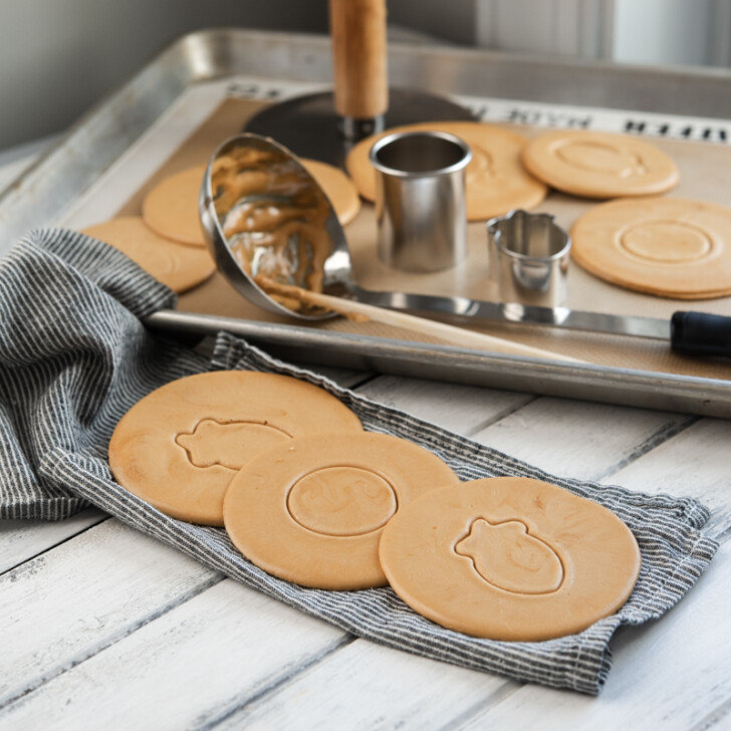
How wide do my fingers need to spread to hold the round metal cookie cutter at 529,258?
approximately 4.2 centimetres

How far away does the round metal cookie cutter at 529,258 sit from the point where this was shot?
approximately 74.2 centimetres

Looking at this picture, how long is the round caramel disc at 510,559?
approximately 10.0 centimetres

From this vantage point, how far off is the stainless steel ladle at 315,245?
approximately 78.7 centimetres

